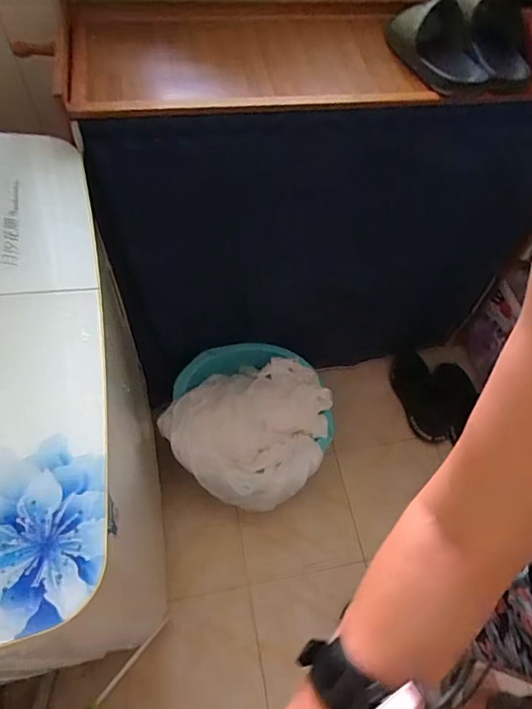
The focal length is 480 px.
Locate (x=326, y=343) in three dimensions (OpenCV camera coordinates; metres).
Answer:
(0.181, -0.032, 1.418)

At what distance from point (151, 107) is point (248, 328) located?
640 millimetres

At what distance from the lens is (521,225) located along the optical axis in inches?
42.14

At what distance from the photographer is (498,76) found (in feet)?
2.784

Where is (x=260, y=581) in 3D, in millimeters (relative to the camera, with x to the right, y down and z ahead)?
(-14, 579, 1207)

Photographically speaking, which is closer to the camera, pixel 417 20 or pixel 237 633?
pixel 417 20

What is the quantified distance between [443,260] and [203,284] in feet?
1.874

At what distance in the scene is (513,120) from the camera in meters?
0.872

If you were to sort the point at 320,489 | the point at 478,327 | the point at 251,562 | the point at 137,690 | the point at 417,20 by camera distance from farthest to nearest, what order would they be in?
1. the point at 478,327
2. the point at 320,489
3. the point at 251,562
4. the point at 137,690
5. the point at 417,20

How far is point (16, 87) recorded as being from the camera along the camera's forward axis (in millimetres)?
1188

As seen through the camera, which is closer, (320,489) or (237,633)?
(237,633)

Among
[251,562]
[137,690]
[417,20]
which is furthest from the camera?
[251,562]

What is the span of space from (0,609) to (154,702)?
0.820 metres

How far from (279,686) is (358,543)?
0.385 m

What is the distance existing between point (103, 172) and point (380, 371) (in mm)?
974

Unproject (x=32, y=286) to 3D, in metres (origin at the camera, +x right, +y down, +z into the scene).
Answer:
(-0.462, -0.134, 0.990)

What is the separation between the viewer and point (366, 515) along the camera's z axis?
131.2 centimetres

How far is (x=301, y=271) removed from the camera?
118.4 cm

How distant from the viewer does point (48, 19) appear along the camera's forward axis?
88.9cm

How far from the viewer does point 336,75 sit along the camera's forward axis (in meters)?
1.201

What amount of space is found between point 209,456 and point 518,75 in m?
0.961

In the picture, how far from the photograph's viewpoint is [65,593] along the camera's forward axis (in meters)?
0.446
